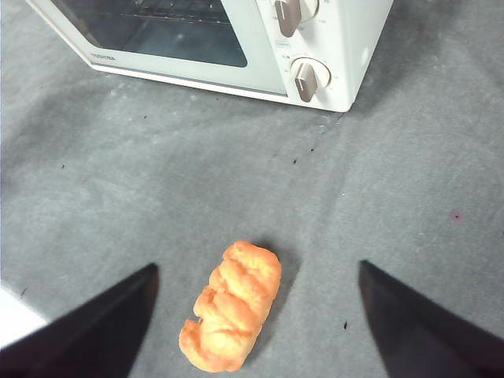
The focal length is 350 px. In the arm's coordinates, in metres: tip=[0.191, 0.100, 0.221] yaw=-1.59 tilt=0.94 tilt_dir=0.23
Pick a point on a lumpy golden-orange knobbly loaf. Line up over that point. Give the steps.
Lumpy golden-orange knobbly loaf: pixel (232, 317)
Spot straight below the gripper: (337, 343)
Gap right in the image: about -0.075 m
Gap up in the image: about 0.017 m
Image right, in the arm's axes = (cos(yaw), sin(yaw)) = (cos(-1.59), sin(-1.59)) = (-0.019, -1.000)
Image up, in the arm's axes = (-sin(yaw), cos(yaw)) = (1.000, -0.019)
Move = gap right * image right + gap up * image up = -0.075 * (-0.019, -1.000) + 0.017 * (1.000, -0.019) = (0.018, 0.075) m
Goal = tip + move = (0.191, 0.100) + (0.018, 0.075) = (0.209, 0.175) m
Distance to move = sqrt(0.018^2 + 0.075^2) = 0.077 m
Lined up before moving (within 0.02 m)? 0.077 >= 0.02, so no
